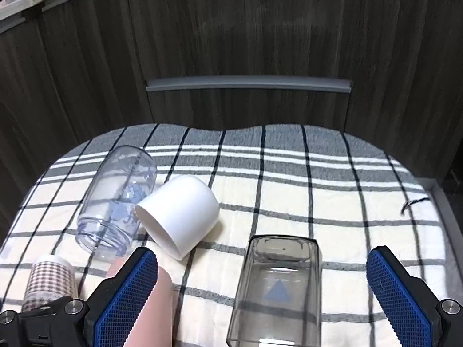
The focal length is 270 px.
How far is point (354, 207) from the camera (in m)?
0.306
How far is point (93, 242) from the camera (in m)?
0.251
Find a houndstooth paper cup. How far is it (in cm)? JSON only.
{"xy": [51, 280], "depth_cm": 17.9}
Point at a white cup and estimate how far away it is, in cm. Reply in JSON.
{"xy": [180, 214], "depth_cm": 23.4}
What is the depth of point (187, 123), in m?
0.815
